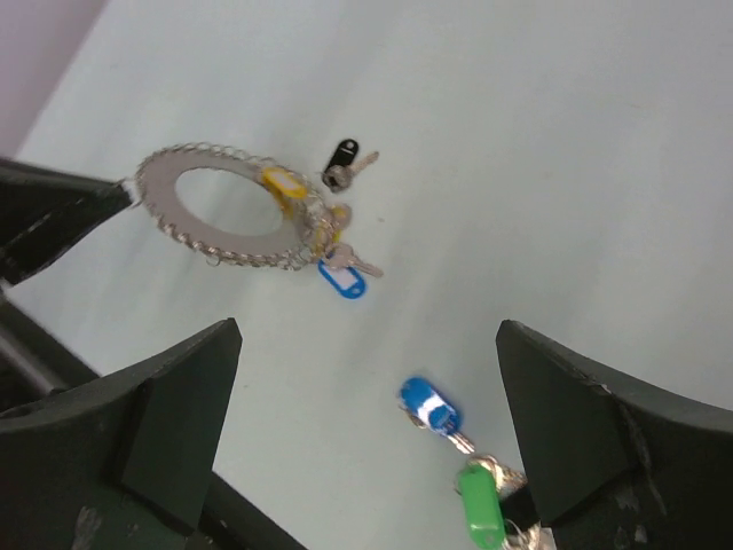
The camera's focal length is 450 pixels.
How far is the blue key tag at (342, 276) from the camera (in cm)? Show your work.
Actual size ~ 2.3 cm
Edges: (332, 286), (352, 267)
Apparent size = sqrt((352 - 332)**2 + (286 - 267)**2) = 28 px
Depth = focal length * actual size / apparent size = 450 * 2.3 / 28 = 37.0 cm
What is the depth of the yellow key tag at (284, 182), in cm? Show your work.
Actual size ~ 4.7 cm
Edges: (262, 170), (306, 194)
Apparent size = sqrt((306 - 262)**2 + (194 - 170)**2) = 50 px
Depth = focal length * actual size / apparent size = 450 * 4.7 / 50 = 42.3 cm
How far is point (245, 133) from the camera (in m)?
0.472
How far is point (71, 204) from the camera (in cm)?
27.5
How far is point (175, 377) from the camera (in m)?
0.102
